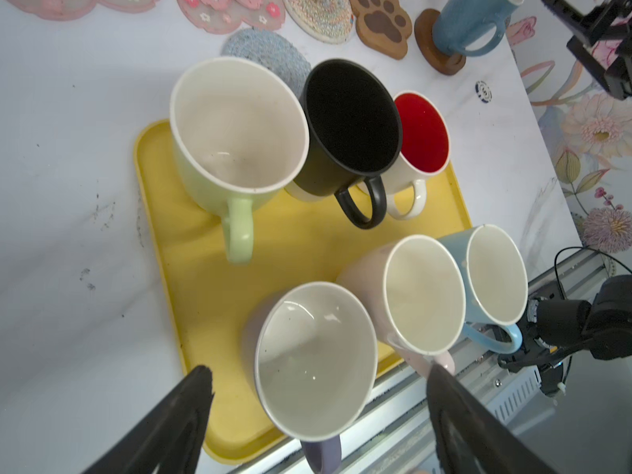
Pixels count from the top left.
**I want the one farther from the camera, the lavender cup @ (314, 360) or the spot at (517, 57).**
The spot at (517, 57).

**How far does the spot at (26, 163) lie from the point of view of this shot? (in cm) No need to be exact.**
~20 centimetres.

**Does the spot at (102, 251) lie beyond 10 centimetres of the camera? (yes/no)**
Yes.

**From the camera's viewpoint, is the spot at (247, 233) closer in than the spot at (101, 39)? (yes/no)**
Yes.

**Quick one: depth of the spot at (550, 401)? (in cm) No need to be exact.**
~40 centimetres.

